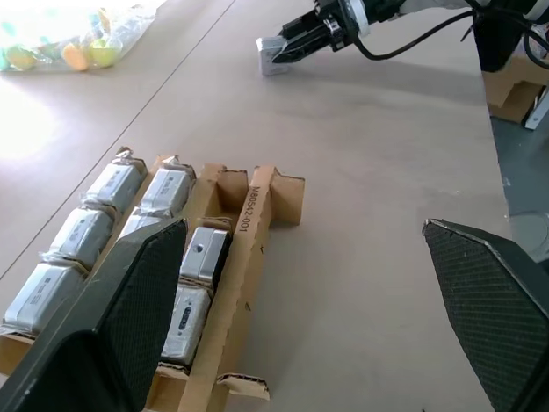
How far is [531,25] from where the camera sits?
0.33 metres

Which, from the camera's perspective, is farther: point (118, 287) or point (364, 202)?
point (364, 202)

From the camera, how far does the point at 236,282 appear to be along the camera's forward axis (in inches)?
8.51

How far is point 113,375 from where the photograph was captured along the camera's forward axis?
6.1 cm

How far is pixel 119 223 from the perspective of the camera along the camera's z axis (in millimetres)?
255

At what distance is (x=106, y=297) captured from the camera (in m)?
0.06

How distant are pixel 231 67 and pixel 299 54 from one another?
0.10 m

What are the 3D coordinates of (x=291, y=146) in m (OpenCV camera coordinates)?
(0.017, -0.061, 0.354)

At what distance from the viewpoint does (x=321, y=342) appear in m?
0.22

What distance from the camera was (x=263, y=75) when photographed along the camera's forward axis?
435 mm

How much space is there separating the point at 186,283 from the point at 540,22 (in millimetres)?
402

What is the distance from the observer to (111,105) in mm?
415

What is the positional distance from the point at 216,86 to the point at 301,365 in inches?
13.37

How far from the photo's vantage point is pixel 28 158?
362 millimetres

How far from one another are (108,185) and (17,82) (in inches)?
13.34

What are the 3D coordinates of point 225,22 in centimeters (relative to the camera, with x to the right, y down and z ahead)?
(-7.7, -29.1, 54.2)

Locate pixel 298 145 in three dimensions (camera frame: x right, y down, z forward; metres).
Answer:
(0.024, -0.062, 0.354)

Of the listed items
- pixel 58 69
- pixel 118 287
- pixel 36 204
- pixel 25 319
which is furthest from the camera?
pixel 58 69

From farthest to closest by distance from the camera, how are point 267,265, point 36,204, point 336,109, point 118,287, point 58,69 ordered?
point 58,69 > point 336,109 > point 36,204 > point 267,265 > point 118,287

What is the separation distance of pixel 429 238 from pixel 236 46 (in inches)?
18.37

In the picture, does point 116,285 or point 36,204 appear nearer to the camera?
point 116,285

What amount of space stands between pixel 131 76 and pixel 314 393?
43.4cm

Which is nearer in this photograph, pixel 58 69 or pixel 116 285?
pixel 116 285
